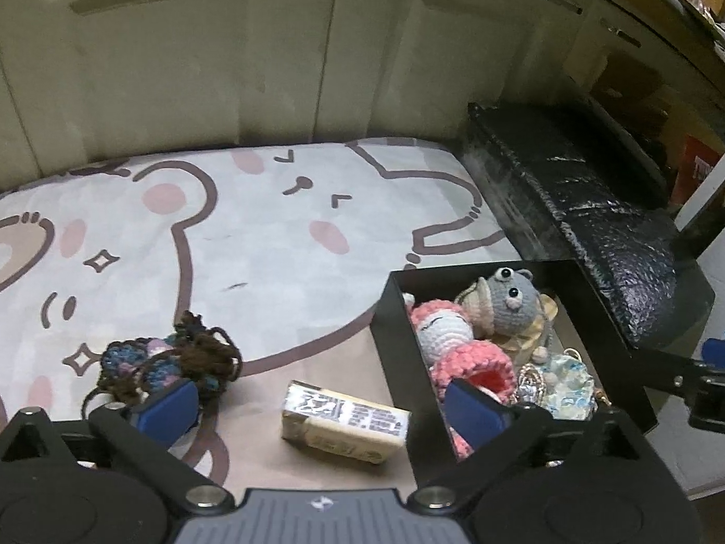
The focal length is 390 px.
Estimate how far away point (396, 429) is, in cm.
21.2
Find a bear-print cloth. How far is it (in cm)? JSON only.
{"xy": [218, 236], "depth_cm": 35.0}
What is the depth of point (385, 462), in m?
0.254
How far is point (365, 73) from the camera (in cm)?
39.6
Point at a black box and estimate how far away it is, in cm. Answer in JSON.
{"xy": [395, 329], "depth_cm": 26.9}
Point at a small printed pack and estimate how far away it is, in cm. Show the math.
Position in the image: (345, 420)
Opposite edges: (282, 409), (406, 442)
Apparent span = √((406 − 282)² + (442 − 409)²) = 128 px
Physical span ≈ 7.4 cm
Depth = focal length × physical span / apparent span = 390 × 7.4 / 128 = 22.5 cm
